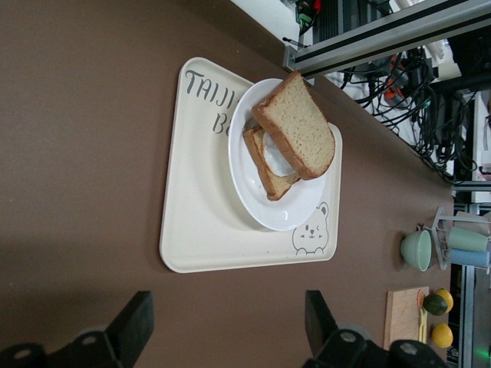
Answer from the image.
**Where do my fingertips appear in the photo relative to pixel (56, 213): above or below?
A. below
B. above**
A.

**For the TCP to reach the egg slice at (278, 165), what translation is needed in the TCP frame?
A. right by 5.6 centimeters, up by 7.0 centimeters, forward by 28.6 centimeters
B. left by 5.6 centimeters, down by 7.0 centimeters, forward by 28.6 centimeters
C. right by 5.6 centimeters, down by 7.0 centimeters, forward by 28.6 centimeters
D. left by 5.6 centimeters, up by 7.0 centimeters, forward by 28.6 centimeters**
A.

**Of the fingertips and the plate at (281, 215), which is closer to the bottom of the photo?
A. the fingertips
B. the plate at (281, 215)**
A.

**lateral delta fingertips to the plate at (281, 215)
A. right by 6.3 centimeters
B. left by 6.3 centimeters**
A.

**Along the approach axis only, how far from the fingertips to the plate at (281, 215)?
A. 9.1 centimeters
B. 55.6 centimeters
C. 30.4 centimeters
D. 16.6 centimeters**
C.

